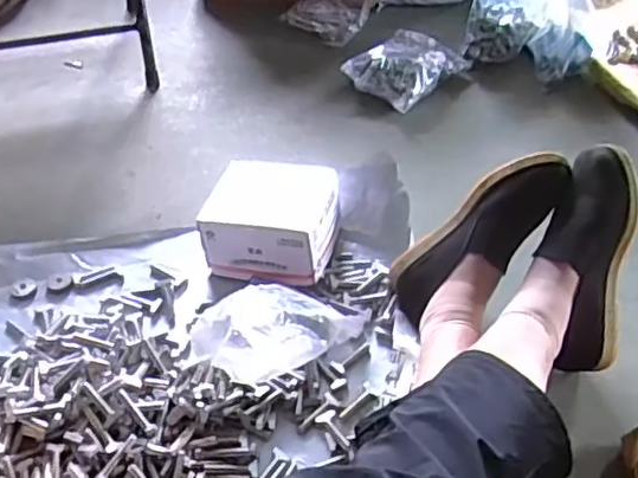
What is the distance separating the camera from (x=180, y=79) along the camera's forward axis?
4.115 ft

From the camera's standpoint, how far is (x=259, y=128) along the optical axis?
1155 millimetres

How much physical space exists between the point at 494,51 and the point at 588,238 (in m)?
0.60

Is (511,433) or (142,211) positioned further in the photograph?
(142,211)

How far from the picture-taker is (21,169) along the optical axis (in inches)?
41.92

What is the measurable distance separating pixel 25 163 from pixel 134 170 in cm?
17.2

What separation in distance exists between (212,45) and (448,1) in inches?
19.19

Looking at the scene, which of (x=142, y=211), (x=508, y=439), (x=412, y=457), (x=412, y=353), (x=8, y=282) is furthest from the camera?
(x=142, y=211)

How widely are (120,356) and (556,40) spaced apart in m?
0.91

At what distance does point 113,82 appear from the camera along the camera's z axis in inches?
48.81

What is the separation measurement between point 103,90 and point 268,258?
57.1 centimetres

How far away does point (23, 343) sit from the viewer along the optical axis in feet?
2.62

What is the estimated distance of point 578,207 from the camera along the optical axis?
0.75 m

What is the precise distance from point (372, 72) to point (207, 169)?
1.077 feet

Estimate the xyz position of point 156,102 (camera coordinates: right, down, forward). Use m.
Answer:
(-0.280, -0.236, 1.203)

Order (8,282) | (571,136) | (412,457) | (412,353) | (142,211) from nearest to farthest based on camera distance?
(412,457) → (412,353) → (8,282) → (142,211) → (571,136)

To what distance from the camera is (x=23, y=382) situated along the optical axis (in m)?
0.73

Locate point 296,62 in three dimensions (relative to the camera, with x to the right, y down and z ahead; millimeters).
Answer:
(-42, -330, 1308)

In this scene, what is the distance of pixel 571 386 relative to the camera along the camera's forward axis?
0.79 meters

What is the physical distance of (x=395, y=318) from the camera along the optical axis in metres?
0.84

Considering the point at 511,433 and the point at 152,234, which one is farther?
the point at 152,234

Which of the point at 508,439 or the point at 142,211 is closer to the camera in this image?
the point at 508,439

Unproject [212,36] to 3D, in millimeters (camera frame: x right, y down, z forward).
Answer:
(-211, -402, 1383)
